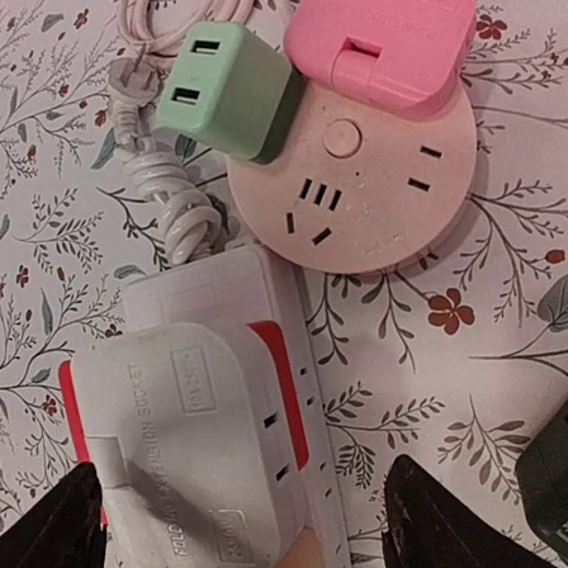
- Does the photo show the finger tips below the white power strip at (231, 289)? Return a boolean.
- True
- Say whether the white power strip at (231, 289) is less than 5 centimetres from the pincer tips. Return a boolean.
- False
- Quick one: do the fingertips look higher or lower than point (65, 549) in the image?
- Higher
